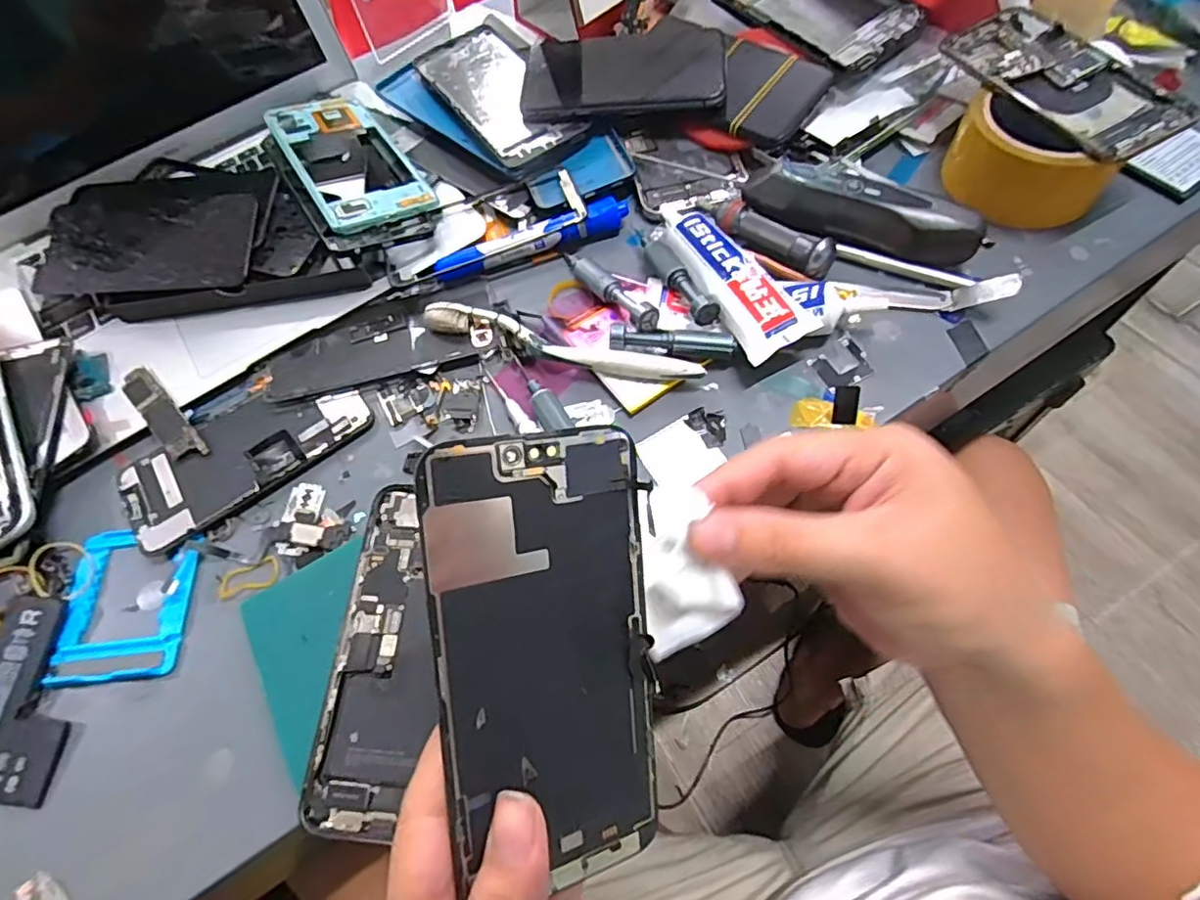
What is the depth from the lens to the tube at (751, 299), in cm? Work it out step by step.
Edge pixels: (695, 211), (788, 347)
True size parallel to the image plane ≈ 10.1 cm
Size in the image = √((788 - 695)² + (347 - 211)²) = 165 px
Focal length ≈ 600 px
Depth = focal length × true size / size in the image = 600 × 10.1 / 165 = 36.7 cm
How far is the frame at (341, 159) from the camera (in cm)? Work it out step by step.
Edge pixels: (309, 101), (386, 227)
True size parallel to the image plane ≈ 10.8 cm
Size in the image = √((386 - 309)² + (227 - 101)²) = 148 px
Depth = focal length × true size / size in the image = 600 × 10.8 / 148 = 43.8 cm
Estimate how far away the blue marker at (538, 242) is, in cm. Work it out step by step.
Edge pixels: (436, 280), (628, 210)
True size parallel to the image plane ≈ 13.9 cm
Size in the image = √((628 - 436)² + (280 - 210)²) = 204 px
Depth = focal length × true size / size in the image = 600 × 13.9 / 204 = 40.9 cm
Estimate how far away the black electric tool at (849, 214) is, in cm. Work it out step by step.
Edge pixels: (751, 176), (981, 246)
True size parallel to the image plane ≈ 14.9 cm
Size in the image = √((981 - 751)² + (246 - 176)²) = 240 px
Depth = focal length × true size / size in the image = 600 × 14.9 / 240 = 37.2 cm
